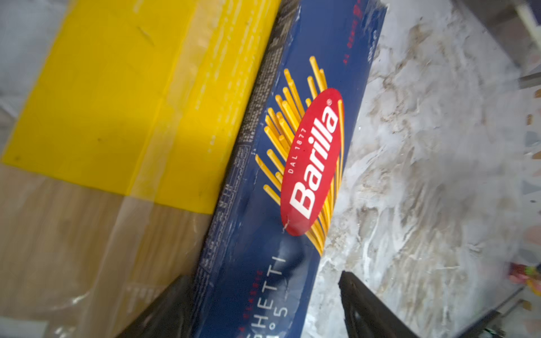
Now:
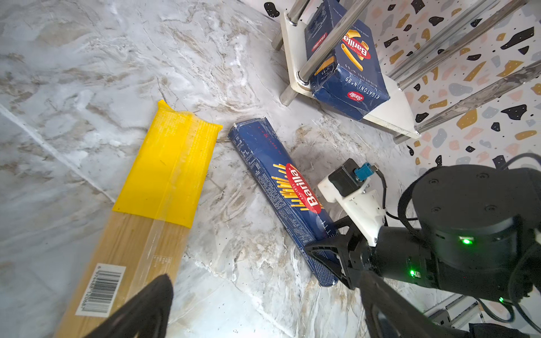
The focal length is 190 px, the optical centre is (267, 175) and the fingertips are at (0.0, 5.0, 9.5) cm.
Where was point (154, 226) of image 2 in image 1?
[128, 215]
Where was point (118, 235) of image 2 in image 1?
[22, 234]
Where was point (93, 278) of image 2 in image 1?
out of view
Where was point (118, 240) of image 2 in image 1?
[23, 251]
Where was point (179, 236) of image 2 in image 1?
[185, 234]
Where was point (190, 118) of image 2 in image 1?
out of view
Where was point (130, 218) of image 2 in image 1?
[58, 190]
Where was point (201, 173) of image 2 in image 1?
[244, 86]
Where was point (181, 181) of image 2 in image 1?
[195, 101]
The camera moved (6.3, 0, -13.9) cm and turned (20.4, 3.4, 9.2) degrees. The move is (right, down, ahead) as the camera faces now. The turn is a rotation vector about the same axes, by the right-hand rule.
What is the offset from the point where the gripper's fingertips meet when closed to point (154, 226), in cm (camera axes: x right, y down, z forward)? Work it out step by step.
In image 1: (128, 215)
Lens distortion: small
Without the rotation = (128, 215) rotated by (-20.4, -3.4, -9.2) degrees = (97, 330)
Shift in y = 330 - 226 = 104 px
Pixels from centre = 330 - 175 = 155 px
Depth = (focal length * move down - pixels from centre * move ahead) / shift = (190 * 0 - 155 * (-13.9)) / 104 = (0 - (-2154.5)) / 104 = 2154.5 / 104 = 20.7 cm
Right of the camera ~ -12.3 cm
Down from the camera ~ 5.2 cm
Offset = (right, down, depth) - fingertips = (-12.3, 5.2, 20.7) - (0.0, 5.0, 9.5) = (-12.3, 0.2, 11.2) cm
Would closing now pinch that exact spot? no
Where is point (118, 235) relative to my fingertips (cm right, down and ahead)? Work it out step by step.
In image 1: (22, 234)
Lens distortion: small
Without the rotation = (22, 234) rotated by (-20.4, -3.4, -9.2) degrees = (-63, 394)
Shift in x = -63 - 118 = -181 px
Pixels from centre = -63 - 267 = -330 px
Depth = (focal length * move right - pixels from centre * move ahead) / shift = (190 * 6.3 - (-330) * (-13.9)) / (-181) = (1197 - 4587) / (-181) = -3390 / (-181) = 18.7 cm
Right of the camera ~ -14.7 cm
Down from the camera ~ 5.4 cm
Offset = (right, down, depth) - fingertips = (-14.7, 5.4, 18.7) - (0.0, 5.0, 9.5) = (-14.7, 0.4, 9.2) cm
Would closing now pinch that exact spot? no
